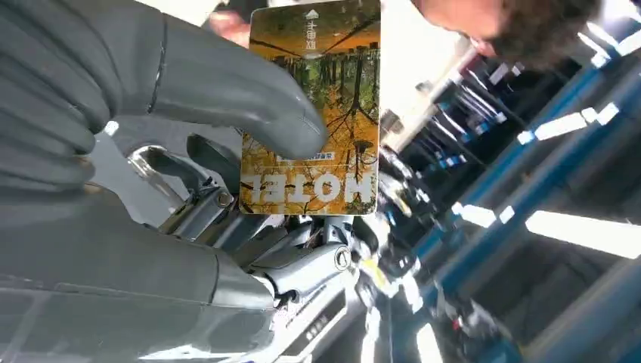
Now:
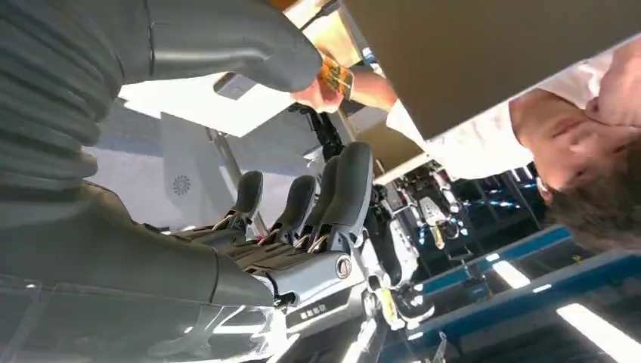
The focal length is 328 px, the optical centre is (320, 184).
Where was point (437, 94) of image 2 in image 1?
out of view
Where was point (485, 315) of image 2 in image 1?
[471, 258]
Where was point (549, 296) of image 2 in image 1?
[515, 216]
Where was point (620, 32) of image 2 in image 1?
out of view
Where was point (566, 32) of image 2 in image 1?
out of view
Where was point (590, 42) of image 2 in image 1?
out of view
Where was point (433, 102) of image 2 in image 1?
out of view
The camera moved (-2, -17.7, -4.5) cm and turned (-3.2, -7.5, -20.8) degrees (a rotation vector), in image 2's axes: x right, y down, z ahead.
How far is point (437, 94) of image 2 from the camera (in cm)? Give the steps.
In image 1: out of view, so can't triangulate
Depth by eye ≈ 28.1 cm
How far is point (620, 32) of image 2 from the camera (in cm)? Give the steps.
In image 1: out of view, so can't triangulate
Depth by eye ≈ 23.8 cm
